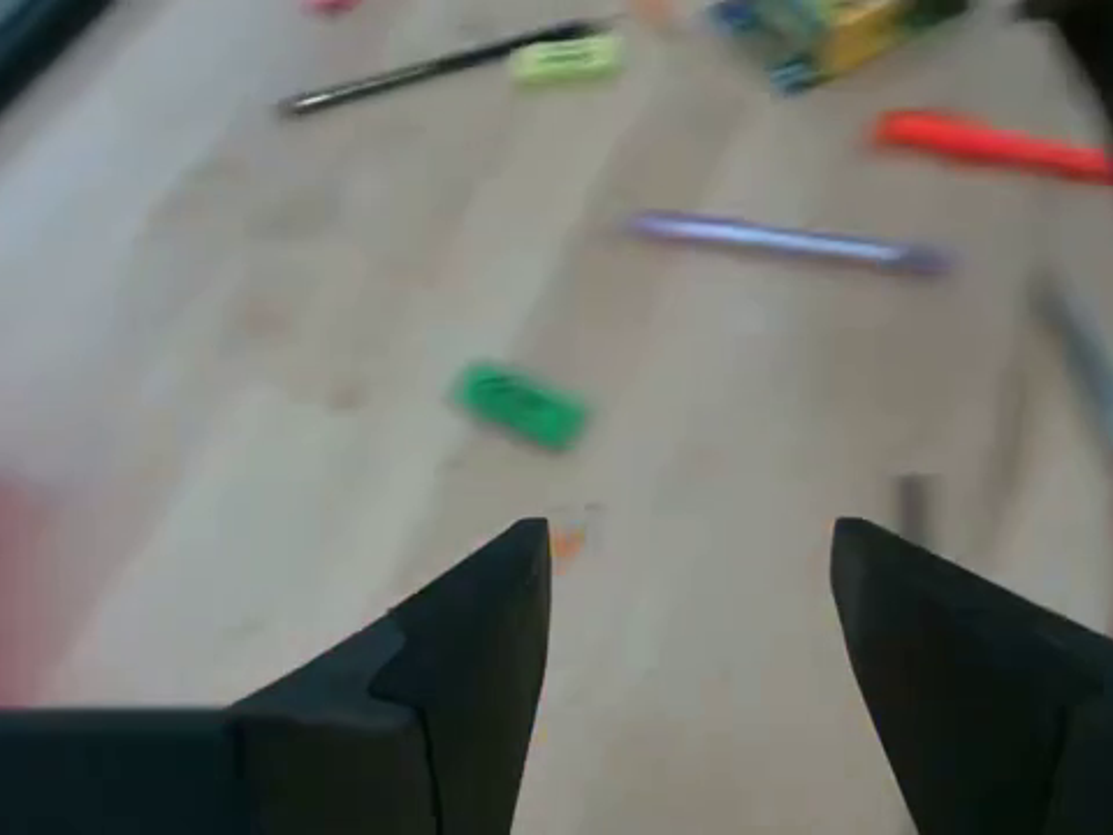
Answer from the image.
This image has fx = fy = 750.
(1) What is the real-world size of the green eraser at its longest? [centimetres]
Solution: approx. 5.3 cm
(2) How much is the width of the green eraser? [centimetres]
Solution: approx. 2.4 cm
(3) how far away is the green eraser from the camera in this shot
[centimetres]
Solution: approx. 28.5 cm
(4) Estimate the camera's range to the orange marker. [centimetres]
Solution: approx. 32.5 cm
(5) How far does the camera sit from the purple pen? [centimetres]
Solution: approx. 31.7 cm
